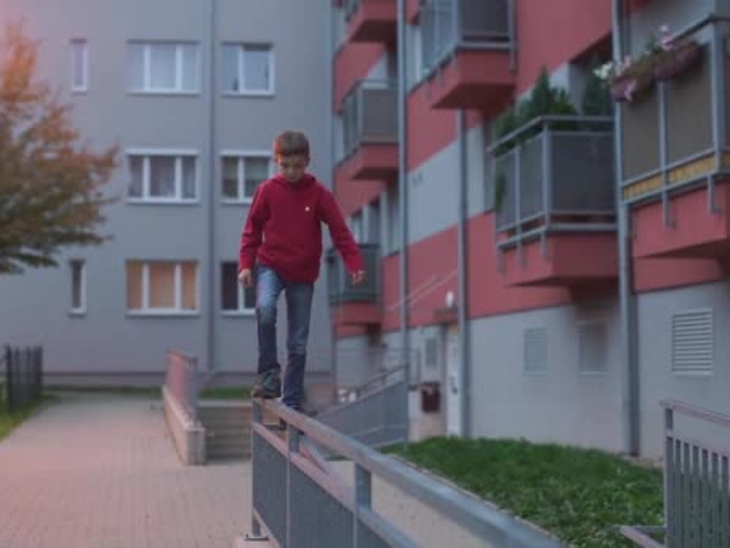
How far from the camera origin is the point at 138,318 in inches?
1367

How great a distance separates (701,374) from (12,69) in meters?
18.5

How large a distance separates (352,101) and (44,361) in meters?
12.8

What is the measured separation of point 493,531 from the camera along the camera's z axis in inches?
106

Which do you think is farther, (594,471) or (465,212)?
(465,212)

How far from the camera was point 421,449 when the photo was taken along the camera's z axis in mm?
15827

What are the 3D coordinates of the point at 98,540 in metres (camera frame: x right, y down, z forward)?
(-2.09, 2.09, 9.90)

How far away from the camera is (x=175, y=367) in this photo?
22.0 meters

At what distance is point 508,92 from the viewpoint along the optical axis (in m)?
19.0

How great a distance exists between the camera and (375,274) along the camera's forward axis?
27559mm

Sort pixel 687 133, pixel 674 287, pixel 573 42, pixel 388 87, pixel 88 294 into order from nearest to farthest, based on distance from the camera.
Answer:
pixel 687 133 < pixel 674 287 < pixel 573 42 < pixel 388 87 < pixel 88 294

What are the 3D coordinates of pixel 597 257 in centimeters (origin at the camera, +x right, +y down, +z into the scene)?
(267, -19, 1470)

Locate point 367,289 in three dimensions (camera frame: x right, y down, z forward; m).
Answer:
(0.05, 0.33, 27.60)

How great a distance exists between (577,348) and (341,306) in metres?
12.3

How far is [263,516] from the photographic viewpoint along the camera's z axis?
25.7 feet

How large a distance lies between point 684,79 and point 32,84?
72.1 feet

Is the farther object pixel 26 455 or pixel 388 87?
pixel 388 87

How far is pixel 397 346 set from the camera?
26467 mm

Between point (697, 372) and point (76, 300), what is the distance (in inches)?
971

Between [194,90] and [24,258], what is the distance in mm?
10058

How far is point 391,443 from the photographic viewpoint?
19.8 meters

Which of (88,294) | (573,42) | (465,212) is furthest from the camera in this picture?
(88,294)

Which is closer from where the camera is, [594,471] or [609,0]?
[594,471]
